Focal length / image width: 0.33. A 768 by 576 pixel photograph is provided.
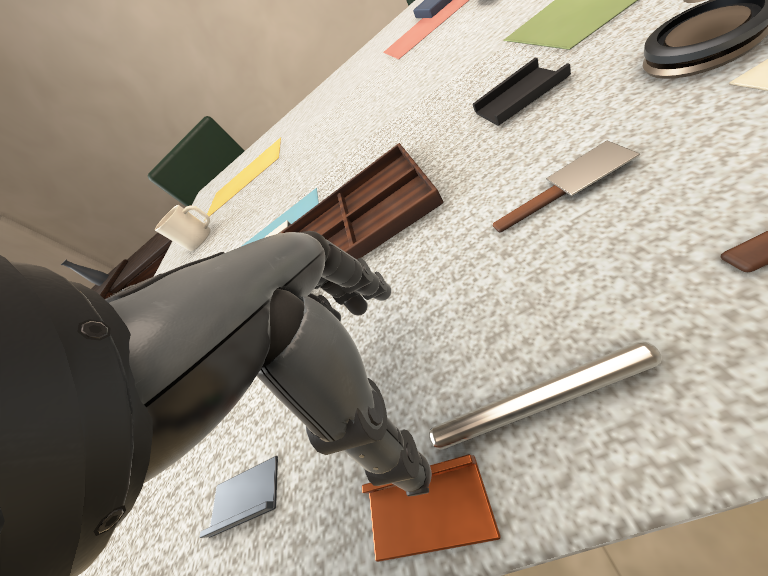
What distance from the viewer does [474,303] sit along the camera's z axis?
0.233 metres

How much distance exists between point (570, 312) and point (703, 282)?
0.222ft

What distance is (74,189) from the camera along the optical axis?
242.9 cm

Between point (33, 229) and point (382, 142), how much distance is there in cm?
384.1

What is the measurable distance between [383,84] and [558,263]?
0.683m

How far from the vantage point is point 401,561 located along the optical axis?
16.7cm

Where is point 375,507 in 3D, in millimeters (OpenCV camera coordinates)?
(-6, 147, 187)

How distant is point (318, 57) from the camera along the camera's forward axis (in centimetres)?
219.2

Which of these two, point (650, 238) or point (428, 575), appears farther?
point (650, 238)

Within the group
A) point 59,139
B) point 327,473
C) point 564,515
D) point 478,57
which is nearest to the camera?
point 564,515

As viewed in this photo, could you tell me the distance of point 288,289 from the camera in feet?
0.308

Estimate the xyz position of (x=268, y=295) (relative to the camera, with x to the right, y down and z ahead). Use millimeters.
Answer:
(-33, 2, 80)

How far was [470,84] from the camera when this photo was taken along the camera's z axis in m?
0.443

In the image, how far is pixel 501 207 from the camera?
0.273 m

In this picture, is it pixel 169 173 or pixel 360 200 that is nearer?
pixel 360 200

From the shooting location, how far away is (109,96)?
2078 millimetres

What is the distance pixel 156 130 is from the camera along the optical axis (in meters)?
2.277

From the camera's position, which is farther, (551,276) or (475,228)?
(475,228)

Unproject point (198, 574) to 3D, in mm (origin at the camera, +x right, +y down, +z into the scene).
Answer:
(-156, 240, 234)

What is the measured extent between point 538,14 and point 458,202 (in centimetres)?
39.6

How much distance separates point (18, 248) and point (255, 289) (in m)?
3.929

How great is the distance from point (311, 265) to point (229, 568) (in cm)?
27.5

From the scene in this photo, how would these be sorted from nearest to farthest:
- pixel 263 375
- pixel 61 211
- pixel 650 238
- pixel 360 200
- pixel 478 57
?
pixel 263 375 < pixel 650 238 < pixel 360 200 < pixel 478 57 < pixel 61 211
